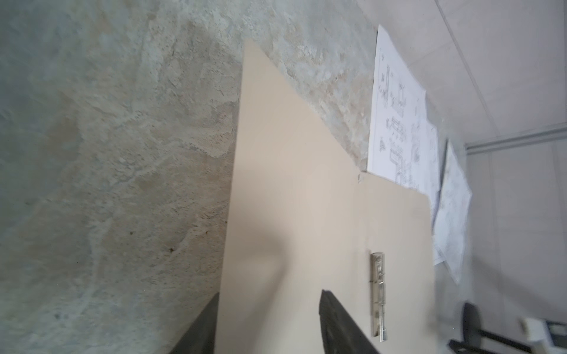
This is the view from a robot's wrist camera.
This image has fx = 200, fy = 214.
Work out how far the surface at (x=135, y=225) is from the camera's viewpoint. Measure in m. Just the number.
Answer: 0.125
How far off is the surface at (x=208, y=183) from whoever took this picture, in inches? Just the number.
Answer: 6.1
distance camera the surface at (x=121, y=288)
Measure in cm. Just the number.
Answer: 11.8
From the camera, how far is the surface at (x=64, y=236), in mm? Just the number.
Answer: 106
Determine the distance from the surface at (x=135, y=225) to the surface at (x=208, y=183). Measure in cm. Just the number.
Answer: 5.3
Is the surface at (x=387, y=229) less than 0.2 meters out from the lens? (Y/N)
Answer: N
